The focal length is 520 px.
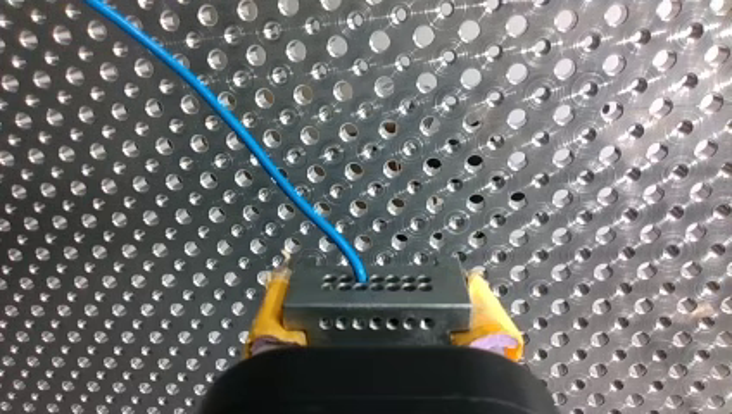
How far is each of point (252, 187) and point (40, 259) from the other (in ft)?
0.50

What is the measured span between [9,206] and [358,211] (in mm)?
212

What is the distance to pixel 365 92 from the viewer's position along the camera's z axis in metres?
0.25

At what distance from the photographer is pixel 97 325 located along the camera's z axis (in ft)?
1.09

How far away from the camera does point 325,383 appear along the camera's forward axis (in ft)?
0.26

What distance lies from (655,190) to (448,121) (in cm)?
10.0

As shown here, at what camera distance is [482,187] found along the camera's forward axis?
0.26 m

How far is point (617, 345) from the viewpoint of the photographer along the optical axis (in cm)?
27.5

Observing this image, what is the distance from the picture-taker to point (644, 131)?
233 millimetres

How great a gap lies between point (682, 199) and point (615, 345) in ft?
0.28

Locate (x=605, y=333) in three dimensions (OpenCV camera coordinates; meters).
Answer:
(0.124, 0.059, 0.274)

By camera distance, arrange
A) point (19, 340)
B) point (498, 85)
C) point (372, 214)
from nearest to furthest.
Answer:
point (498, 85) < point (372, 214) < point (19, 340)

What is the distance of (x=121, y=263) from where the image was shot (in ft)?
1.02

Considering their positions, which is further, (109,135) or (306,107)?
(109,135)

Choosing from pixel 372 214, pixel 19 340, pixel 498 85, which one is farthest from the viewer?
pixel 19 340

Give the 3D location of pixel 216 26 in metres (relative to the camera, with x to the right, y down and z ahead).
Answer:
(-0.072, -0.092, 0.248)

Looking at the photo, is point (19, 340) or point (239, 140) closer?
point (239, 140)

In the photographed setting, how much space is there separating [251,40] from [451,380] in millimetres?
213

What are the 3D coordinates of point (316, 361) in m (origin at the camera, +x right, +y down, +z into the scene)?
(-0.008, 0.022, 0.082)

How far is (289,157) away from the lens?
0.27 meters

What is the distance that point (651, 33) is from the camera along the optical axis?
21.7 cm

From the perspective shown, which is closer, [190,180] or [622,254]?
[622,254]

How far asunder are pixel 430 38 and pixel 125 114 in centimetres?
16.4
